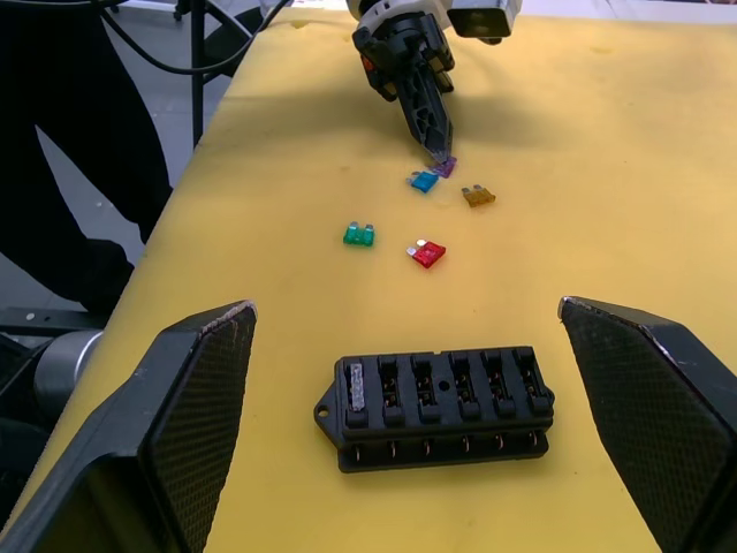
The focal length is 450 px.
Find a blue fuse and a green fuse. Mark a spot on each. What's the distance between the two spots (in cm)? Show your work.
Blue fuse: at (423, 181), depth ≈ 30.6 cm
Green fuse: at (357, 236), depth ≈ 27.2 cm
Gap across the image ≈ 5.9 cm
Depth gap = 30.6 - 27.2 = 3.4 cm
Distance = √(gap across the image² + depth gap²) = √(5.9² + 3.4²) = 6.8 cm
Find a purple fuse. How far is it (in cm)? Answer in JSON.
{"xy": [443, 169], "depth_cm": 31.8}
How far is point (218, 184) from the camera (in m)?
0.300
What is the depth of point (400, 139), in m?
0.338
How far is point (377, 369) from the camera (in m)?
0.195
